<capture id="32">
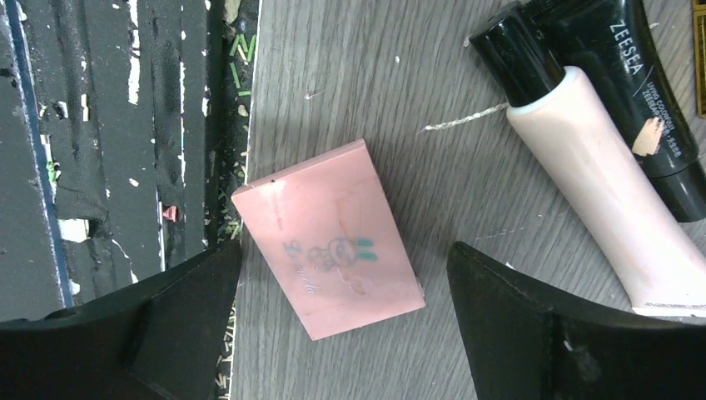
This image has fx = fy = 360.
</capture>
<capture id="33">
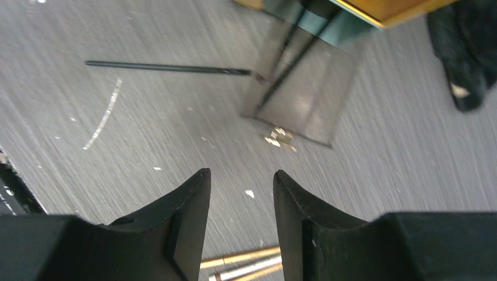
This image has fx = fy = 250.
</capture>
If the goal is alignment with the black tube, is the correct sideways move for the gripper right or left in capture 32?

right

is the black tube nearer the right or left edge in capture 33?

left

